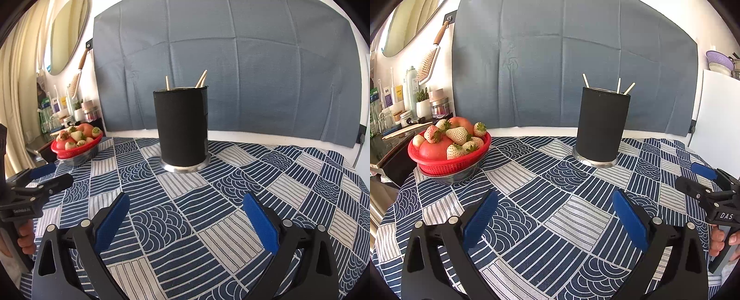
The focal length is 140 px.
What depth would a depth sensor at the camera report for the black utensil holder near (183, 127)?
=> Roughly 24.9 cm.
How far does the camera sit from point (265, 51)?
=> Roughly 28.2 cm.
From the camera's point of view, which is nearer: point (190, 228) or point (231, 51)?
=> Point (190, 228).
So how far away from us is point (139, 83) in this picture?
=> Roughly 44.7 cm.
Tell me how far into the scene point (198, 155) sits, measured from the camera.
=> Roughly 28.2 cm.
